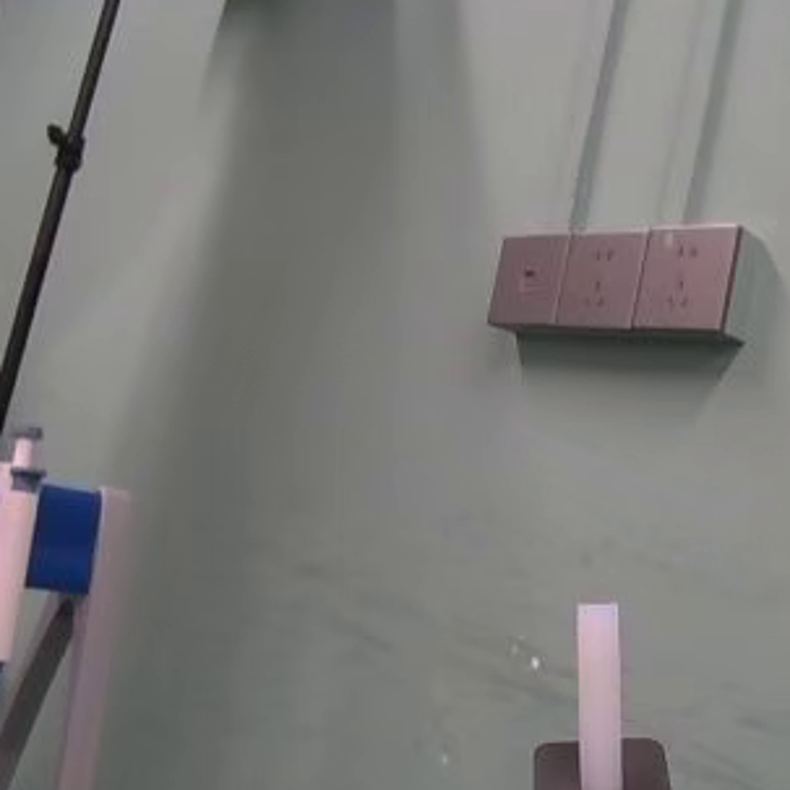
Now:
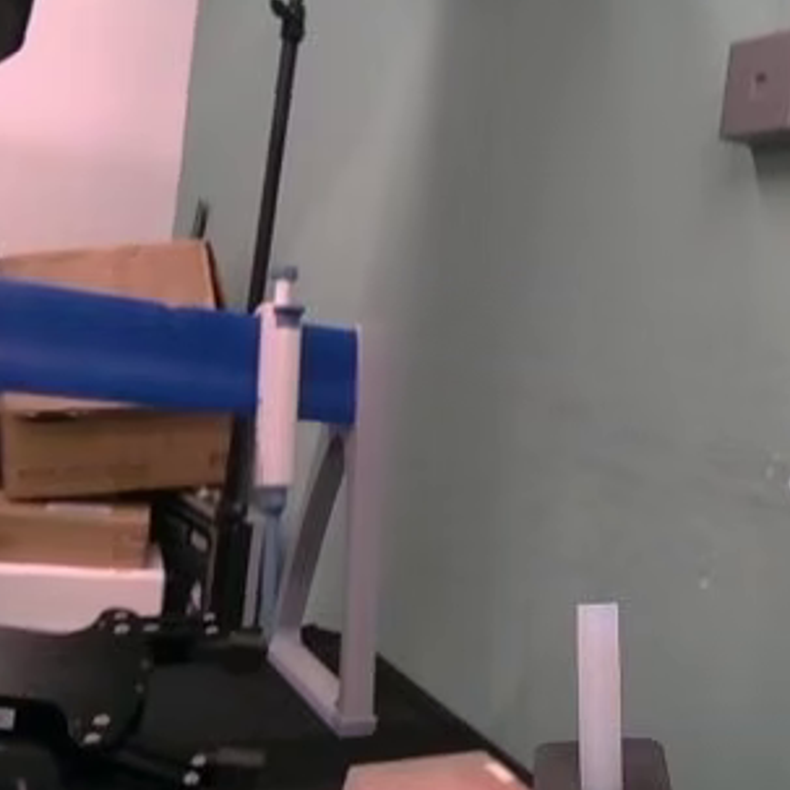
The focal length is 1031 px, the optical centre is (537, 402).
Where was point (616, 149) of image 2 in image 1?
[389, 318]
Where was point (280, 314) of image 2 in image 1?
[17, 476]
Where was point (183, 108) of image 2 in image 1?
out of view
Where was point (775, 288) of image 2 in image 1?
[530, 472]
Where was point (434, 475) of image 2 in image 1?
[171, 626]
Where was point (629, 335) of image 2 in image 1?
[387, 501]
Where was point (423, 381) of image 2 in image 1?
[170, 525]
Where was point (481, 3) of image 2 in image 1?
[269, 155]
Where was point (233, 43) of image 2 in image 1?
[1, 145]
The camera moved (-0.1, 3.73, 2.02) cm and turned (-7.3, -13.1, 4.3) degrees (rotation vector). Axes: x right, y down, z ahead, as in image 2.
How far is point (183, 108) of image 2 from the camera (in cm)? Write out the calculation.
In image 1: out of view, so can't triangulate
Depth by eye ≈ 263.6 cm
